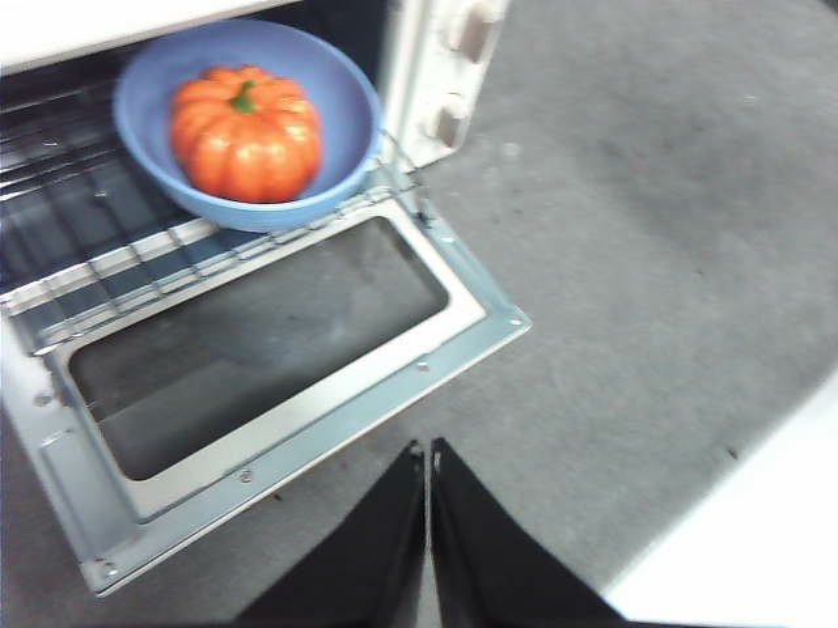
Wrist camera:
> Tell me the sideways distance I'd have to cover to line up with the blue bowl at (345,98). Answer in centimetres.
Probably 5.2 centimeters to the left.
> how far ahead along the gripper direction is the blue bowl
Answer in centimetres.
Still 28.1 centimeters.
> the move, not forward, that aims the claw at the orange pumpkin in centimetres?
Jog 9.6 centimeters to the left and 5.5 centimeters up.
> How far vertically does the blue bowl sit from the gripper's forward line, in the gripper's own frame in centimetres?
Go 6.7 centimeters up.
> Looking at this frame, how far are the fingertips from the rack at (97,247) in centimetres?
That's about 34.3 centimeters.
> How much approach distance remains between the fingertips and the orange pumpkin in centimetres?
I'd say 21.8 centimeters.
